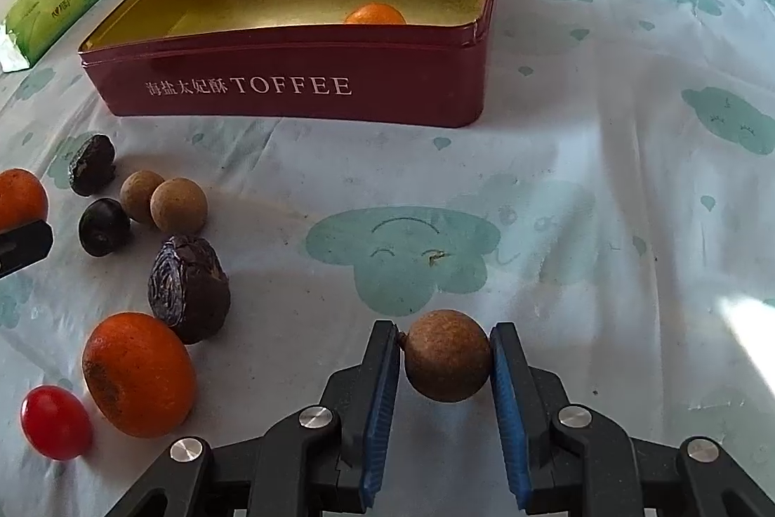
<question>Suppose the brown ball fruit at [142, 183] and the small round brown fruit at [446, 348] swapped positions. From the camera's view, which side of the brown ball fruit at [142, 183] would the small round brown fruit at [446, 348] sit on, right or left?</question>
<answer>Left.</answer>
<question>If the robot kept only the left half of the image, would the dark wrinkled fruit at [189, 291] still be visible?</question>
<answer>Yes.</answer>
<question>If the image were rotated 180 degrees, which side of the brown ball fruit at [142, 183] would the small round brown fruit at [446, 348] be on, right or left?</question>
<answer>Left.</answer>
